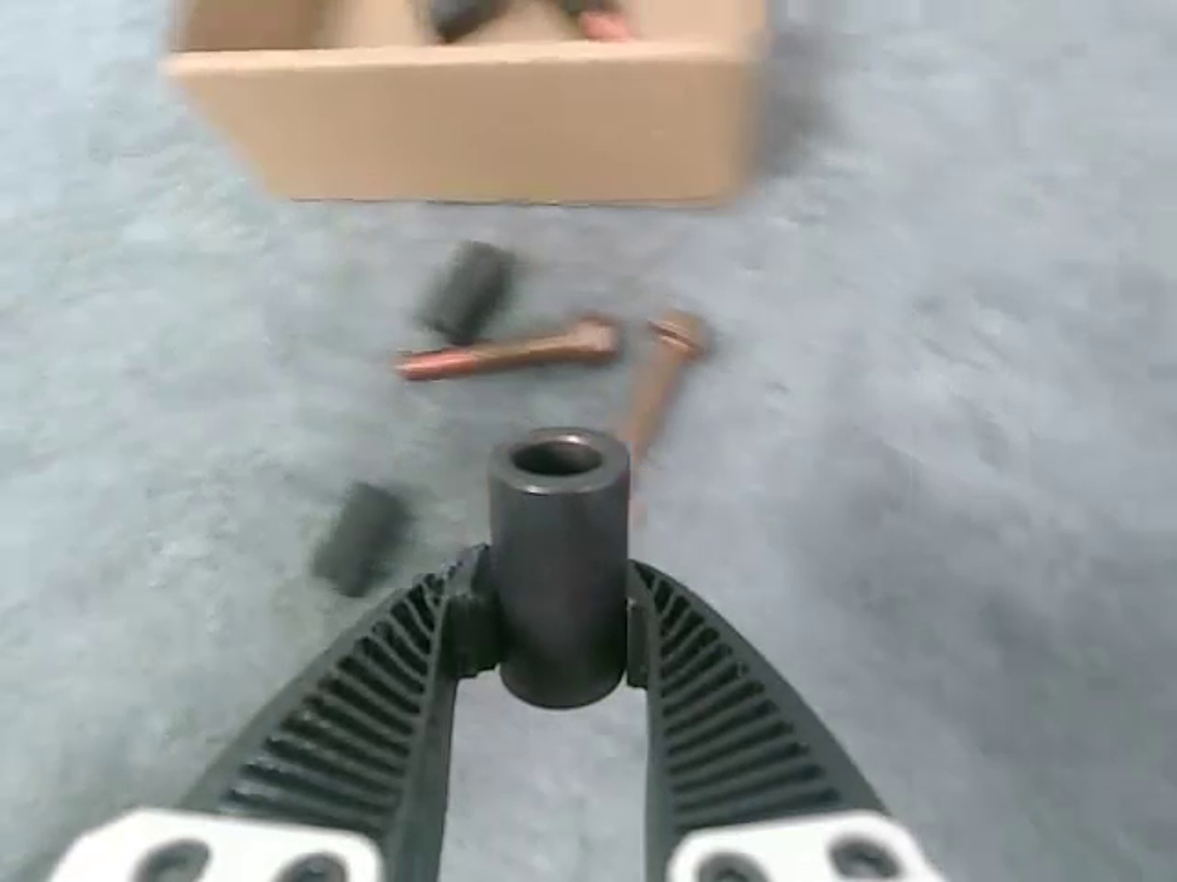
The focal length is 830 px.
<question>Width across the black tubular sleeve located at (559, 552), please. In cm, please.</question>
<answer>Approx. 2.0 centimeters.</answer>
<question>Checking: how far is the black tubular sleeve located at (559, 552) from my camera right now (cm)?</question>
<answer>Approx. 11.4 centimeters.</answer>
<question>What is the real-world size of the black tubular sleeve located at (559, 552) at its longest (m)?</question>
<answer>Approx. 0.042 meters.</answer>
